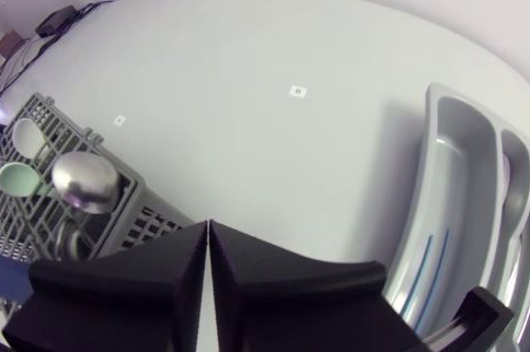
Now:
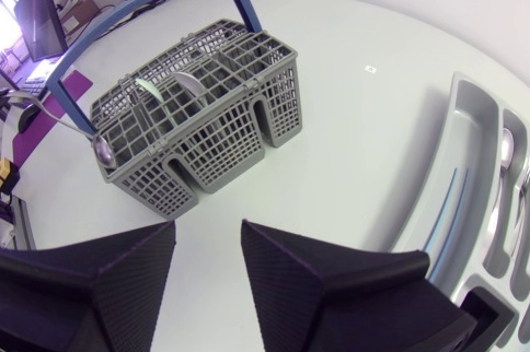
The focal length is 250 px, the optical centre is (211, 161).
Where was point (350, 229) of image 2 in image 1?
out of view
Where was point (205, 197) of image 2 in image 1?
hidden
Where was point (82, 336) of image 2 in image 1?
on the gripper
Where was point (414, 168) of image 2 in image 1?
[367, 253]
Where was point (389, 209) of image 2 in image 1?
hidden
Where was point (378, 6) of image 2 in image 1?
out of view
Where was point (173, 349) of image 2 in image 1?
out of view
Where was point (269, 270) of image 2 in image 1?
on the gripper
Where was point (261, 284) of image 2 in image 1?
on the gripper
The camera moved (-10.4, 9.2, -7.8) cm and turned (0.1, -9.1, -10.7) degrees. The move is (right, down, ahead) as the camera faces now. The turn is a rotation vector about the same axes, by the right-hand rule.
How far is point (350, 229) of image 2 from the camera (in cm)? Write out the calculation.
Match in image 1: out of view, so can't triangulate
Depth by eye ≈ 22.3 cm
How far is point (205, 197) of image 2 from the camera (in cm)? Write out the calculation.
Match in image 1: hidden, so can't triangulate
Depth by eye ≈ 30.6 cm
